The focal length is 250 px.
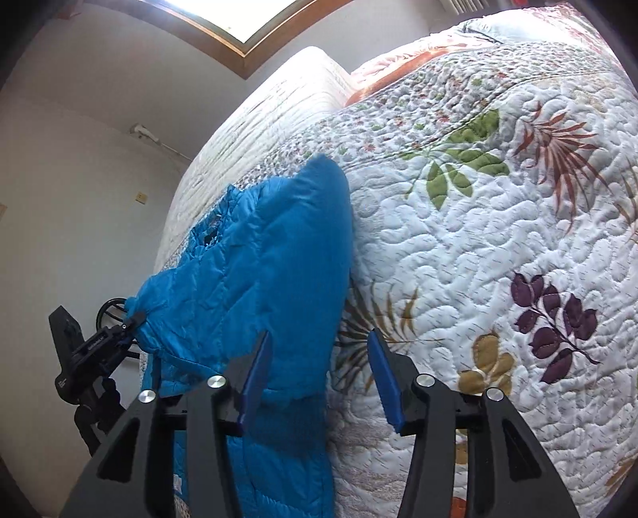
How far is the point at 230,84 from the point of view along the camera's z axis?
1.198 metres

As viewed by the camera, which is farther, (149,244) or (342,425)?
(149,244)

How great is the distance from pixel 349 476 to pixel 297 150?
410 mm

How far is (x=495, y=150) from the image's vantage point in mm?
165

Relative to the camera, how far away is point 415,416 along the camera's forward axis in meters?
0.063

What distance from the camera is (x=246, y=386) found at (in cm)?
7.7

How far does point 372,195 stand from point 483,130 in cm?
14.2

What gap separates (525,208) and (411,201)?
0.105 meters

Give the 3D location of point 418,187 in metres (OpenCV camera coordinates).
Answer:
(0.094, -0.081, 0.209)

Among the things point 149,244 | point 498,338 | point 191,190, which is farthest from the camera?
point 149,244

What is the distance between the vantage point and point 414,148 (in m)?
0.229

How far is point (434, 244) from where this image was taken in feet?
0.589

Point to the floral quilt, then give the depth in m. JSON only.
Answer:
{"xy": [479, 247], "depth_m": 0.158}

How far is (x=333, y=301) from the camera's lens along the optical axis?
0.577 ft

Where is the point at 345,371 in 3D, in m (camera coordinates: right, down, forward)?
(0.022, 0.079, 0.184)

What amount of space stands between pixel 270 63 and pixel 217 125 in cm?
60.3

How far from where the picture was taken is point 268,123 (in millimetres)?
488

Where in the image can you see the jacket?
[271, 247]

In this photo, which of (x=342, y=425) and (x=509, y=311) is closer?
(x=509, y=311)
